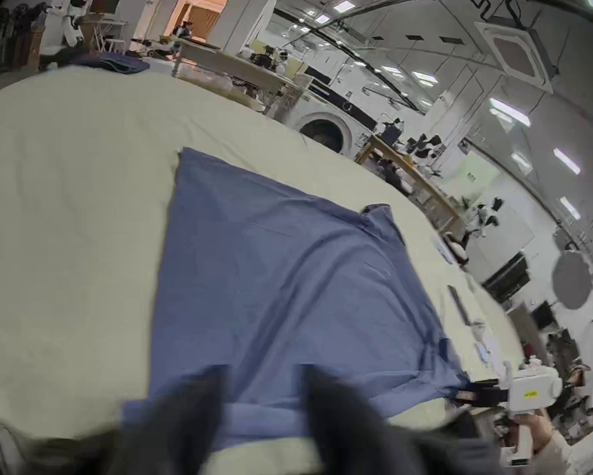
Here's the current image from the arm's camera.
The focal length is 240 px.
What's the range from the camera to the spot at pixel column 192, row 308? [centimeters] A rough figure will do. 21 cm
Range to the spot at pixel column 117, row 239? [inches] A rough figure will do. 8 in
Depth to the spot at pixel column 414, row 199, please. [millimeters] 4661 mm
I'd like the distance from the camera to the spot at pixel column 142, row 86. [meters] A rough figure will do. 0.53 m
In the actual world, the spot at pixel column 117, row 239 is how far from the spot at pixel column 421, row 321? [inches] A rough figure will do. 23 in
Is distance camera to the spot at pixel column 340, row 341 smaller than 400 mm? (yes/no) Yes
